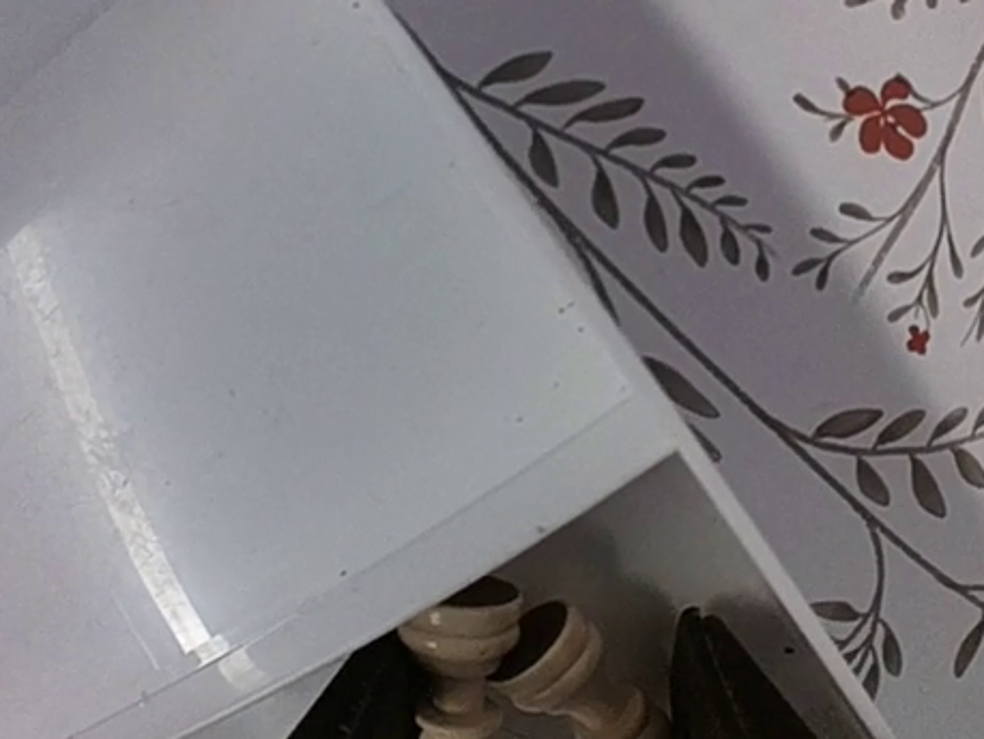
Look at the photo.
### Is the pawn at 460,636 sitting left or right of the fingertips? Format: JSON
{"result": "left"}

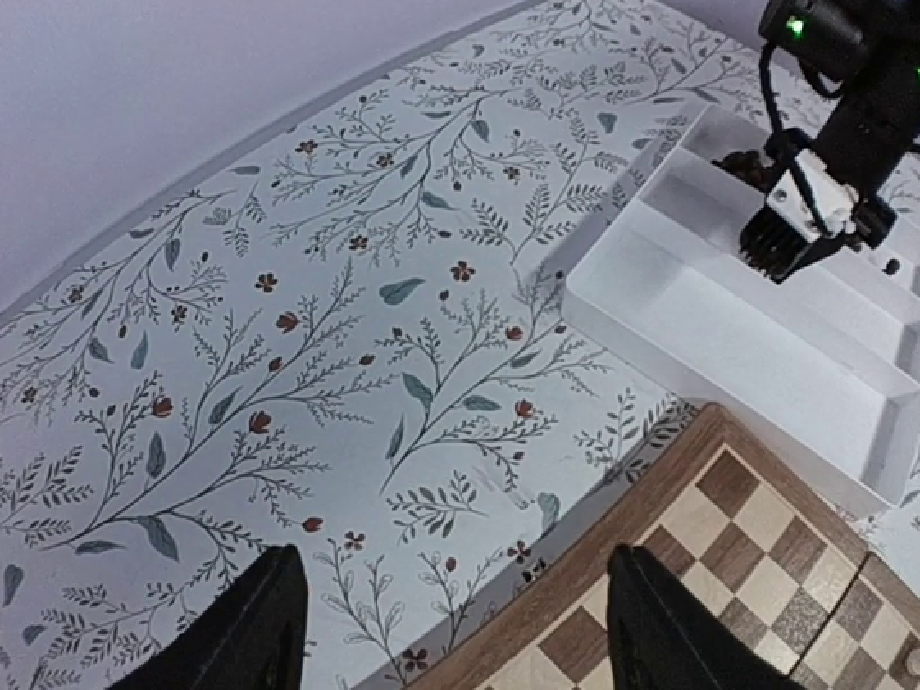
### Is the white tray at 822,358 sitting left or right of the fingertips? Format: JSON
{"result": "right"}

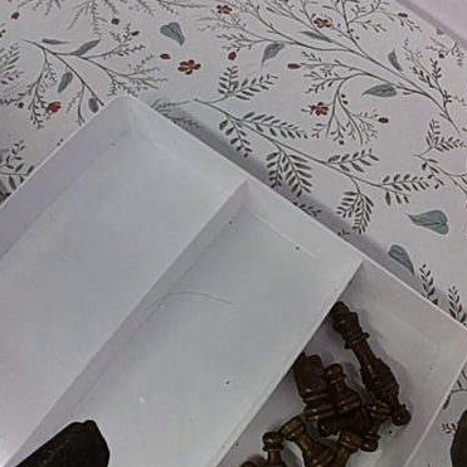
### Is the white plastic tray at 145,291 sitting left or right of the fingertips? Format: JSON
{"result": "left"}

